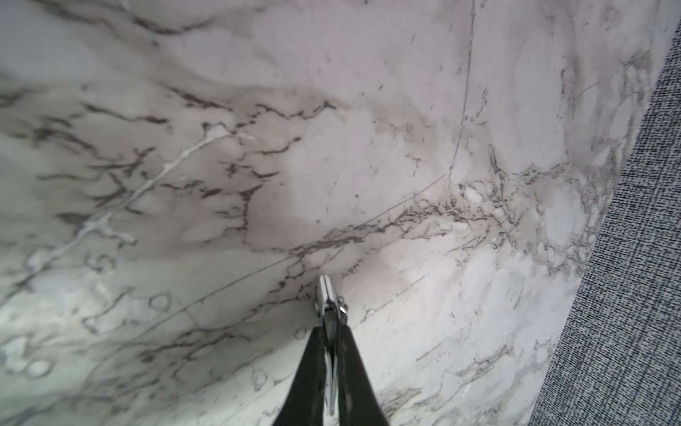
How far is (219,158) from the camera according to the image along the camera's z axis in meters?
0.074

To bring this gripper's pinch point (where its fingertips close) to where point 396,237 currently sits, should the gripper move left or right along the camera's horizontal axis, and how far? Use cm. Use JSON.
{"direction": "right", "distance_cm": 3.1}

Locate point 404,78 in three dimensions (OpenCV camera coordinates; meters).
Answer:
(0.031, -0.051, 0.102)

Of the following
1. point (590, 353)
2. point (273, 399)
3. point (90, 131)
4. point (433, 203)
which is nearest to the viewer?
point (90, 131)

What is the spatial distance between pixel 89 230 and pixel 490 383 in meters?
0.307

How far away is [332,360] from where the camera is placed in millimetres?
86

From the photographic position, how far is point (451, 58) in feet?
0.372

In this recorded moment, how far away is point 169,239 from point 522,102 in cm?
20.1

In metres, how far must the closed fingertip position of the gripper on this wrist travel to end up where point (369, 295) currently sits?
0.031

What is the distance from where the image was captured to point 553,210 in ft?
0.700

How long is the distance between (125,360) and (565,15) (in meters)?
0.282

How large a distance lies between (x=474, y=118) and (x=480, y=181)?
0.037m

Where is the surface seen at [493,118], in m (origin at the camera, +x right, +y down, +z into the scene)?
(0.095, -0.049, 0.140)

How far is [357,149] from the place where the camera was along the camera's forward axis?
98 mm

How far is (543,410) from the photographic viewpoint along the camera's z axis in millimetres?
344

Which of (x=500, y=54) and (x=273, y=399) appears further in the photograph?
(x=500, y=54)

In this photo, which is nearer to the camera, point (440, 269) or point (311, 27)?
point (311, 27)

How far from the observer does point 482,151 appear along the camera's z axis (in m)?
0.141

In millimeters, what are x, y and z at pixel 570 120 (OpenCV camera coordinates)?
(193, -65, 193)

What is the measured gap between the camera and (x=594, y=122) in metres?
0.218

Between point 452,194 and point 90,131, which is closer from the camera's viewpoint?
point 90,131

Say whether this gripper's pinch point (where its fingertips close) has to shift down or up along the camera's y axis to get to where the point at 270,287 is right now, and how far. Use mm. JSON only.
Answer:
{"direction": "up", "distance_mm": 22}

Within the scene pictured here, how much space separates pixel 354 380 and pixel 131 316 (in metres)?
0.068

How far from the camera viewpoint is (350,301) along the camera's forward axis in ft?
0.371

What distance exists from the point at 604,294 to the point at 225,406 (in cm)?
46.5

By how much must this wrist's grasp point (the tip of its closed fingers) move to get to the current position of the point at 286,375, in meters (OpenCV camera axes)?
(-0.021, 0.017, 0.009)

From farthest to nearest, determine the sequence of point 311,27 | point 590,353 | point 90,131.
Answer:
point 590,353 → point 311,27 → point 90,131
